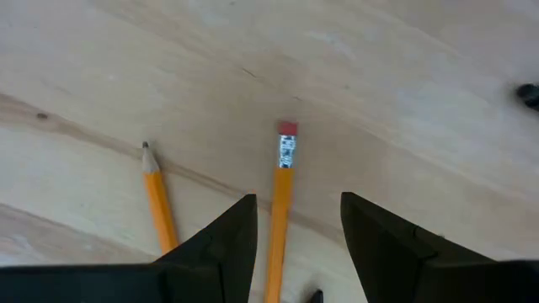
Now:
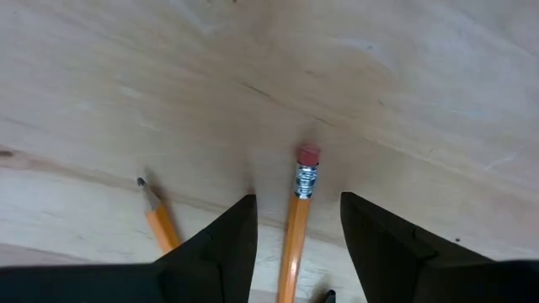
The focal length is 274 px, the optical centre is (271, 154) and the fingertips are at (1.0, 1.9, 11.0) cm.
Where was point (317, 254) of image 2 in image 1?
[301, 244]
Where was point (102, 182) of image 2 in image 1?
[114, 148]
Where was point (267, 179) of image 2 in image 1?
[253, 153]
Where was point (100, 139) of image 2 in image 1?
[121, 107]
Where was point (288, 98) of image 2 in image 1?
[271, 78]
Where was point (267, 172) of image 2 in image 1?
[252, 146]
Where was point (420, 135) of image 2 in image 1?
[383, 117]
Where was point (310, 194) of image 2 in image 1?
[290, 164]
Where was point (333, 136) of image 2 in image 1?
[309, 113]
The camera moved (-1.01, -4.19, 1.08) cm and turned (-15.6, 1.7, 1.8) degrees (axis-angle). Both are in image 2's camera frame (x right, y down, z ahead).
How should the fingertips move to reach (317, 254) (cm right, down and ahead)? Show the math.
Same point in image 1: (301, 244)
Lens distortion: small
Corrected for the turn = (301, 244) rotated by (15.6, -1.7, -1.8) degrees = (293, 165)
Shift in y = 165 - 254 = -89 px
Pixels from centre = 165 - 154 = 11 px
Depth = (focal length * move down - pixels from centre * move ahead) / shift = (274 * (-4.19) - 11 * 1.08) / (-89) = (-1148.06 - 11.88) / (-89) = -1159.94 / (-89) = 13.0 cm
Right of the camera = (x - centre x) * depth / focal length = (317 - 271) * 13.0 / 274 = 2.2 cm
Down from the camera = (y - centre y) * depth / focal length = (254 - 154) * 13.0 / 274 = 4.7 cm
From the fingertips = (right, down, depth) - fingertips = (2.2, 4.7, 13.0) - (1.0, 1.9, 11.0) = (1.2, 2.8, 2.0) cm
If I closed now, would that point be between the fingertips? no
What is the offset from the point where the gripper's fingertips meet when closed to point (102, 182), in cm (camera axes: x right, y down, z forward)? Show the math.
Same point in image 1: (114, 148)
Lens distortion: small
Corrected for the turn = (114, 148) rotated by (15.6, -1.7, -1.8) degrees = (95, 76)
Shift in y = 76 - 182 = -106 px
Pixels from centre = 76 - 154 = -78 px
Depth = (focal length * move down - pixels from centre * move ahead) / shift = (274 * (-4.19) - (-78) * 1.08) / (-106) = (-1148.06 - (-84.24)) / (-106) = -1063.82 / (-106) = 10.0 cm
Right of the camera = (x - centre x) * depth / focal length = (102 - 271) * 10.0 / 274 = -6.2 cm
Down from the camera = (y - centre y) * depth / focal length = (182 - 154) * 10.0 / 274 = 1.0 cm
From the fingertips = (right, down, depth) - fingertips = (-6.2, 1.0, 10.0) - (1.0, 1.9, 11.0) = (-7.2, -0.9, -1.0) cm
If I closed now, would that point be between the fingertips? no
